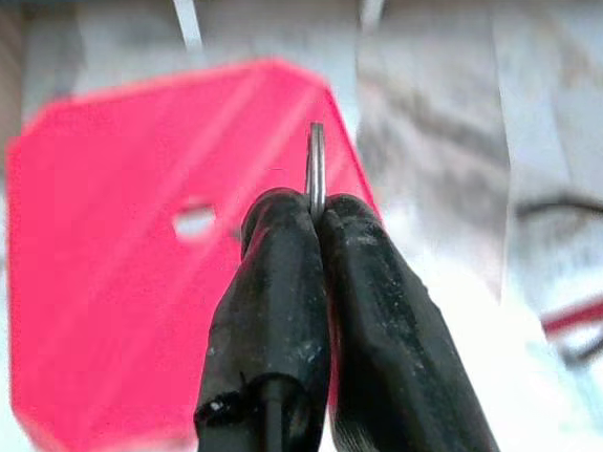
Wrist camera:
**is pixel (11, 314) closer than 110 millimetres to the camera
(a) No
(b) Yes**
(a) No

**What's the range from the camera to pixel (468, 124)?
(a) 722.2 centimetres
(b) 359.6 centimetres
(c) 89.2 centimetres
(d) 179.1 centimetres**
(c) 89.2 centimetres

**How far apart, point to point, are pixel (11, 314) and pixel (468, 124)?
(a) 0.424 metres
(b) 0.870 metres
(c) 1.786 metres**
(b) 0.870 metres

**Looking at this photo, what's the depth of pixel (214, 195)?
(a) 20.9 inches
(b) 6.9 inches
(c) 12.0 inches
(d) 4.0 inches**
(c) 12.0 inches

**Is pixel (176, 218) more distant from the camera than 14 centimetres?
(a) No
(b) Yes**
(b) Yes

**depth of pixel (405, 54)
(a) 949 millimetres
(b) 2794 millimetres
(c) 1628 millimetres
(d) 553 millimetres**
(a) 949 millimetres

